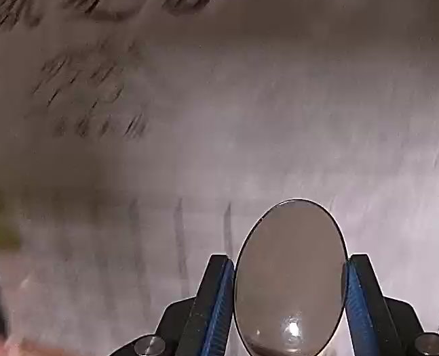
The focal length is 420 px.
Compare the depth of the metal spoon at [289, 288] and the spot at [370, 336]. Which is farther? The metal spoon at [289, 288]
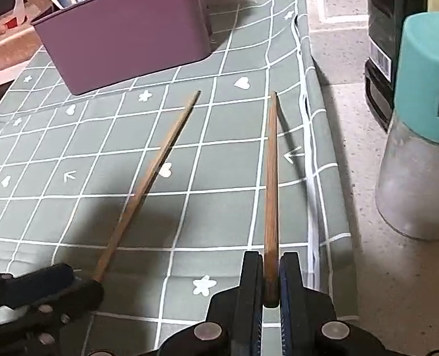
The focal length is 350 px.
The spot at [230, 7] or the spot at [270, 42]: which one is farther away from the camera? The spot at [230, 7]
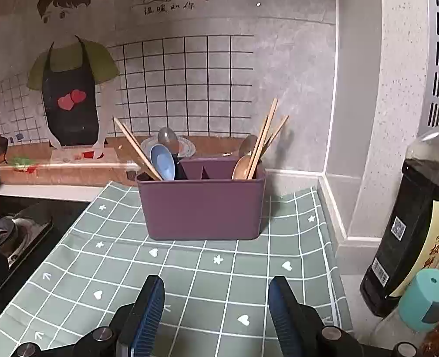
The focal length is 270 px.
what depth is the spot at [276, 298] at 4.0 inches
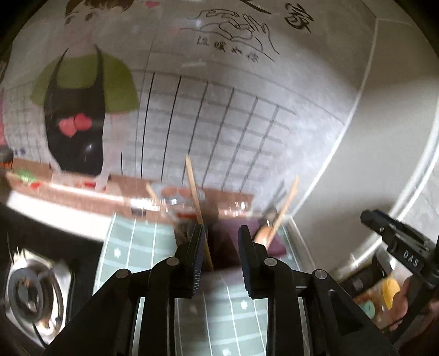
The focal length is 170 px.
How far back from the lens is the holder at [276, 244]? 11.4 inches
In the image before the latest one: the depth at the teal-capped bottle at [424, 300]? 6.3 inches
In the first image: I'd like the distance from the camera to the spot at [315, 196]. 11.8 inches
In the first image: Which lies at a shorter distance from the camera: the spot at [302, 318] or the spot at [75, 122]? The spot at [302, 318]
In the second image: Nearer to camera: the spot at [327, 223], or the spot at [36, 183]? The spot at [327, 223]
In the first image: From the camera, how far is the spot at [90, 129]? 13.0 inches
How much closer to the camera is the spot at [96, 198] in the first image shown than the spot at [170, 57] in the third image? 3.8 inches
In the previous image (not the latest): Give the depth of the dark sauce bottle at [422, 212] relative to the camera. 7.8 inches
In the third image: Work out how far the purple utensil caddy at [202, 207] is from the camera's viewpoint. 15.0 inches
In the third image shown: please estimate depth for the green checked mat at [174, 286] 12.9 inches
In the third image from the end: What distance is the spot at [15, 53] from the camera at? 21.1 inches
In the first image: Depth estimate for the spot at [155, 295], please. 14.3 inches
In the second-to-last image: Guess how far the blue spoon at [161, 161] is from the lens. 16.6 inches
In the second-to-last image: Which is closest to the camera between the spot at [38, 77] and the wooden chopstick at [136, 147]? The wooden chopstick at [136, 147]
